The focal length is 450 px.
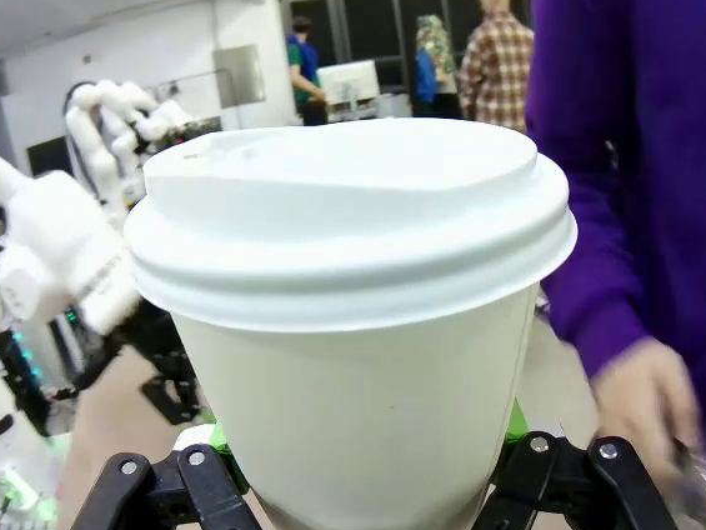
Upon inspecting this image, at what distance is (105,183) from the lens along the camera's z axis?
6.005 ft

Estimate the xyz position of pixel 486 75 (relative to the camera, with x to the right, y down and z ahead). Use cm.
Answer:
(69.8, -98.2, 215.5)

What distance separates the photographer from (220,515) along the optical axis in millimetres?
79

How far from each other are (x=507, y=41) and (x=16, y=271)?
7.591 ft

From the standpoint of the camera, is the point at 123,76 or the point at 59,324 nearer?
the point at 59,324

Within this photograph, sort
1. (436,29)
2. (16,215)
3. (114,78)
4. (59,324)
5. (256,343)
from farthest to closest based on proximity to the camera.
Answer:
(114,78) → (436,29) → (59,324) → (16,215) → (256,343)

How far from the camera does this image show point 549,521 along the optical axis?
0.396 m

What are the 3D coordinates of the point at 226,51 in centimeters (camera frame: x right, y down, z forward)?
(-162.7, -276.6, 529.6)

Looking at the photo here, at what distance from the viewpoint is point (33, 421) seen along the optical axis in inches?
68.74

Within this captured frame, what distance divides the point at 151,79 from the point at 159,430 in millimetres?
5723

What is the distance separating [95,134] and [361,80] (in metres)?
3.412

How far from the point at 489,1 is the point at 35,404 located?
3.097m

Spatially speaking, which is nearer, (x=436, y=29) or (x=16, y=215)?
(x=16, y=215)

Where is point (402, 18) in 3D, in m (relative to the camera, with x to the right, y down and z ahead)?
(0.719, -3.486, 5.753)

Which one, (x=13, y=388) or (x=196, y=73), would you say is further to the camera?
(x=196, y=73)

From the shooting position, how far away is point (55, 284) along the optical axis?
1.324ft

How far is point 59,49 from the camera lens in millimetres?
4559

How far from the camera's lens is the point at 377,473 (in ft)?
0.262

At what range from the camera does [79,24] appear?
4.485 meters

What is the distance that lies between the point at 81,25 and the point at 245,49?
2.270 m

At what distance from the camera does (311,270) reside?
0.058 m

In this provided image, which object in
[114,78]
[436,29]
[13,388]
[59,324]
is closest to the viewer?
[59,324]
